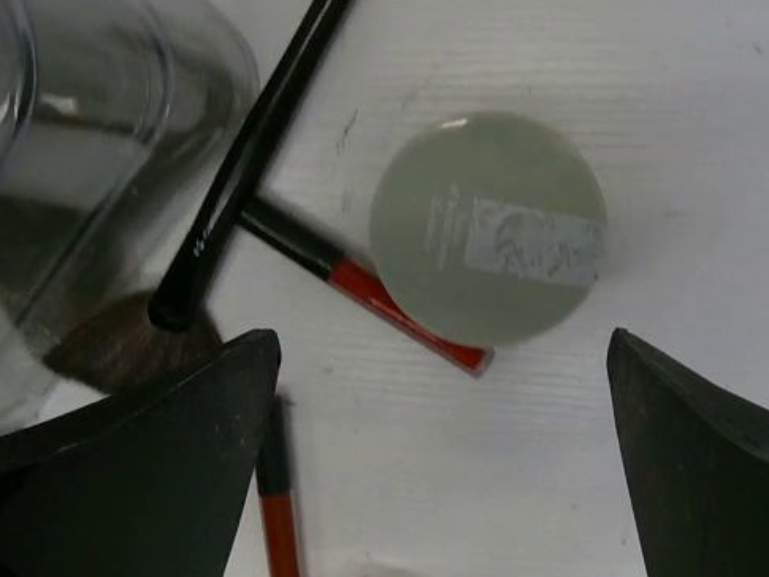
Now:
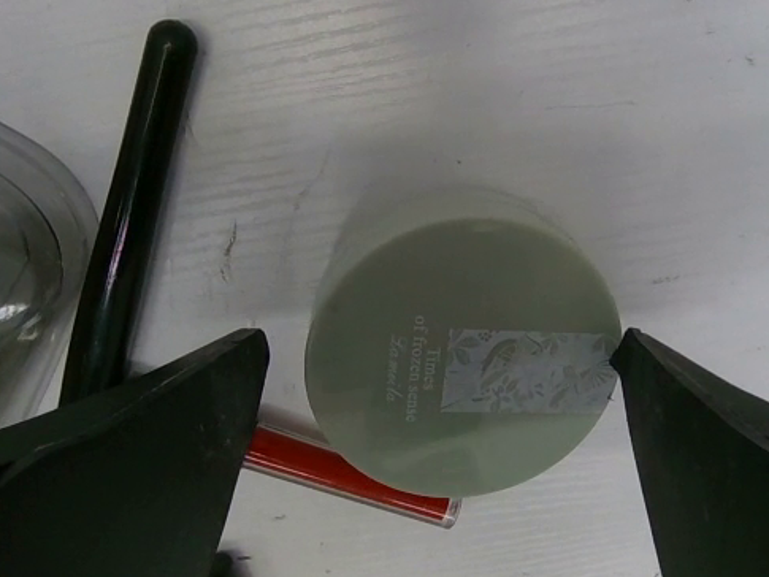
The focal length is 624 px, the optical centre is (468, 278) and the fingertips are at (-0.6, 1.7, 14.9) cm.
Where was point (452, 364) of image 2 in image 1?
[474, 227]
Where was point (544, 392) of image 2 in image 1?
[543, 262]
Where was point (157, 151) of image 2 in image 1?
[315, 46]
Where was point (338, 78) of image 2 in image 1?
[456, 15]
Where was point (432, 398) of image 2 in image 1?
[457, 253]
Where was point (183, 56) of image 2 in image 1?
out of view
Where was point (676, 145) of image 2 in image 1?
[694, 105]
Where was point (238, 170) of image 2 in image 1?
[369, 70]
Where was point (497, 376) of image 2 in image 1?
[507, 242]
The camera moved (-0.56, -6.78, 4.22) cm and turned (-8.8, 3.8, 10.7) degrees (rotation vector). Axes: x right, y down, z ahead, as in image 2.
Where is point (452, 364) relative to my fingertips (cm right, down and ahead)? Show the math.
In image 1: (474, 227)
Lens distortion: small
Without the rotation = (474, 227) rotated by (8.8, -3.8, -10.7) degrees = (413, 133)
Disparity in y = 133 − 364 = -231 px
Pixels from centre = 133 − 278 = -145 px
Depth = (focal length × move down − pixels from centre × move ahead) ÷ disparity = (624 × (-6.78) − (-145) × 4.22) ÷ (-231) = (-4230.72 − (-611.9)) ÷ (-231) = -3618.82 ÷ (-231) = 15.7 cm
Right of the camera = (x − centre x) × depth ÷ focal length = (452 − 468) × 15.7 ÷ 624 = -0.4 cm
Down from the camera = (y − centre y) × depth ÷ focal length = (364 − 278) × 15.7 ÷ 624 = 2.2 cm
Offset = (right, down, depth) − fingertips = (-0.4, 2.2, 15.7) − (-0.6, 1.7, 14.9) = (0.2, 0.5, 0.8) cm
Would the fingertips close on that exact spot? yes
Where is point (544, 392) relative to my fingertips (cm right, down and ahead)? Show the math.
In image 1: (543, 262)
Lens distortion: small
Without the rotation = (543, 262) rotated by (8.8, -3.8, -10.7) degrees = (489, 156)
Disparity in y = 156 − 392 = -236 px
Pixels from centre = 156 − 278 = -122 px
Depth = (focal length × move down − pixels from centre × move ahead) ÷ disparity = (624 × (-6.78) − (-122) × 4.22) ÷ (-236) = (-4230.72 − (-514.84)) ÷ (-236) = -3715.88 ÷ (-236) = 15.7 cm
Right of the camera = (x − centre x) × depth ÷ focal length = (544 − 468) × 15.7 ÷ 624 = 1.9 cm
Down from the camera = (y − centre y) × depth ÷ focal length = (392 − 278) × 15.7 ÷ 624 = 2.9 cm
Offset = (right, down, depth) − fingertips = (1.9, 2.9, 15.7) − (-0.6, 1.7, 14.9) = (2.5, 1.2, 0.8) cm
Would the fingertips close on that exact spot? maybe
